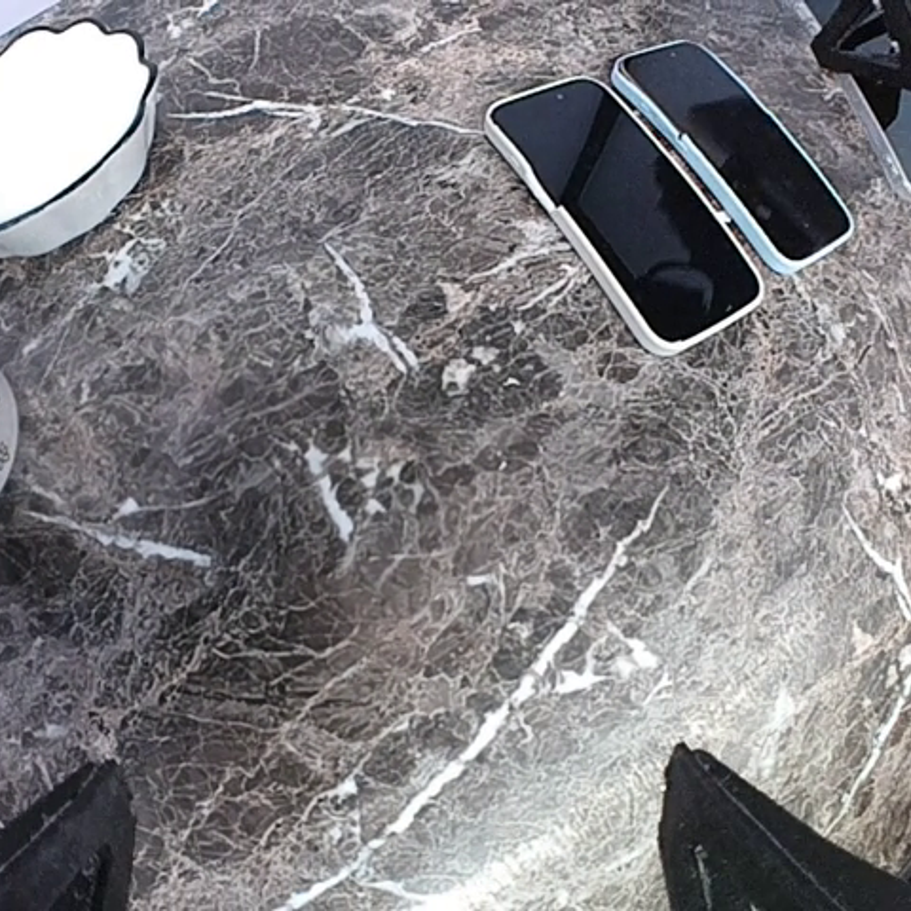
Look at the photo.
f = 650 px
For the jaws to point directly at the phone case near (623, 84), the camera frame direction is up.
The remaining forward travel before the fingers are even with the phone case near (623, 84) is 29.1 centimetres.
The end effector points straight at the white scalloped bowl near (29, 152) after shifting 19.0 centimetres left and 11.9 centimetres up.
The approach depth from the fingertips to the white scalloped bowl is about 25.9 centimetres.
